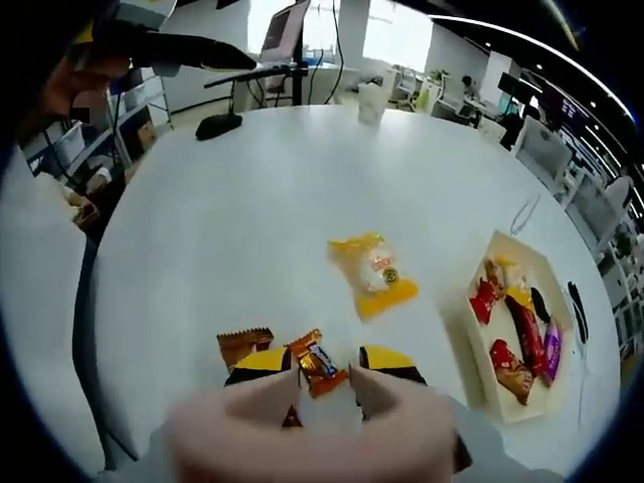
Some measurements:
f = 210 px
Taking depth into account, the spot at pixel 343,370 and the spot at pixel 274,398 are 0.074 metres apart.
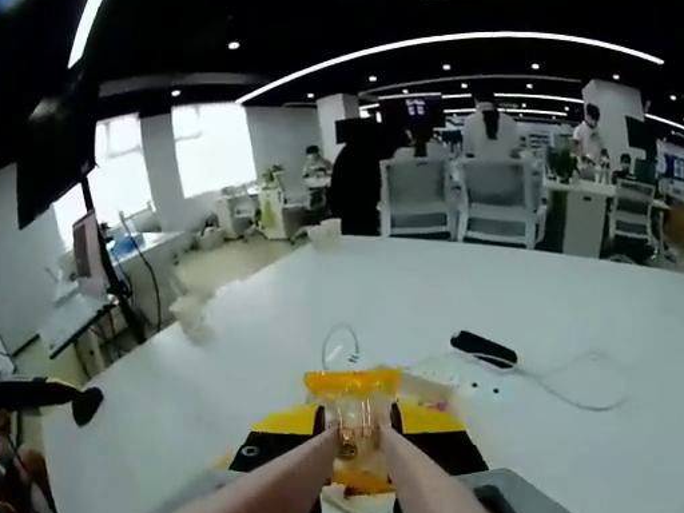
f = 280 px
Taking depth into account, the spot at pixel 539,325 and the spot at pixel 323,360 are 0.396 metres apart.
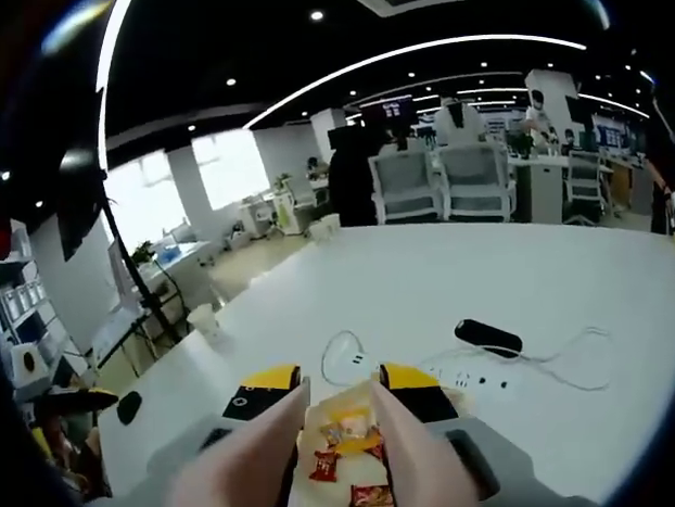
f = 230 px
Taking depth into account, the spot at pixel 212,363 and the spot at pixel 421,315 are 0.446 metres apart.
